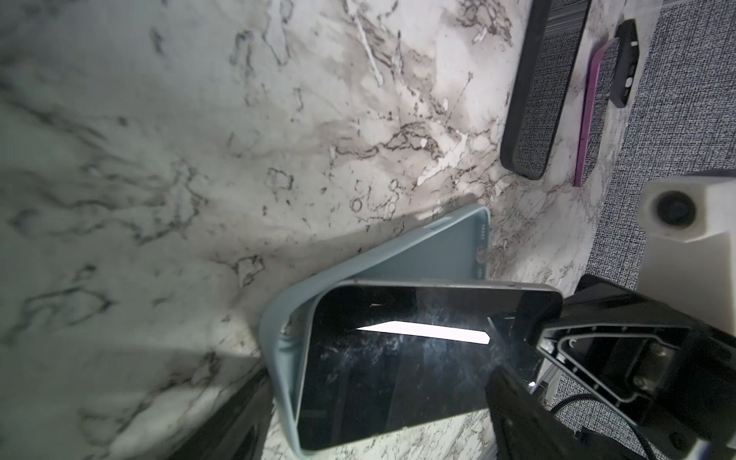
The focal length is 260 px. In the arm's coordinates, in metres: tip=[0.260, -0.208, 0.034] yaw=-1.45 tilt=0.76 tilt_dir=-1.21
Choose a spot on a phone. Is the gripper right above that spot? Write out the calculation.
Phone: pixel (407, 344)
Going straight down, the gripper lands at: (355, 366)
Gap right in the picture ≈ 0.024 m
Gap up in the picture ≈ 0.000 m
Picture right, in the arm's axes = (cos(yaw), sin(yaw)) = (cos(-1.45), sin(-1.45)) = (0.121, -0.993)
Picture up, in the arm's axes = (-sin(yaw), cos(yaw)) = (0.993, 0.121)
Move = gap right * picture right + gap up * picture up = 0.024 * (0.121, -0.993) + 0.000 * (0.993, 0.121) = (0.003, -0.024) m
Target = tip + move = (0.260, -0.208) + (0.003, -0.024) = (0.263, -0.232) m
Distance to move = sqrt(0.003^2 + (-0.024)^2) = 0.024 m
Lined up (within 0.02 m)? 0.024 >= 0.02, so no
